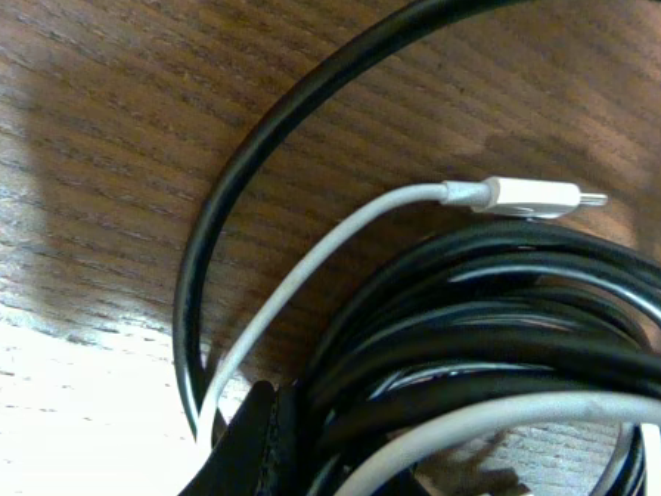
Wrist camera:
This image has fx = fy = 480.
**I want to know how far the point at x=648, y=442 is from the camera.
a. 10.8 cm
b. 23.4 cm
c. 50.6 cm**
a

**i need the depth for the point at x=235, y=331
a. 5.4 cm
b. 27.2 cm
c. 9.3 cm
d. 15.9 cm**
c

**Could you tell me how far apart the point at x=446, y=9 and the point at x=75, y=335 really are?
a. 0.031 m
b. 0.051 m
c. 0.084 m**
c

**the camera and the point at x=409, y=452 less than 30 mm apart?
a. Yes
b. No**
b

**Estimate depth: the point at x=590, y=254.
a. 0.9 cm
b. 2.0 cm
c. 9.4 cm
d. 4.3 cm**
c

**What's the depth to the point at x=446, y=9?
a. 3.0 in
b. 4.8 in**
a

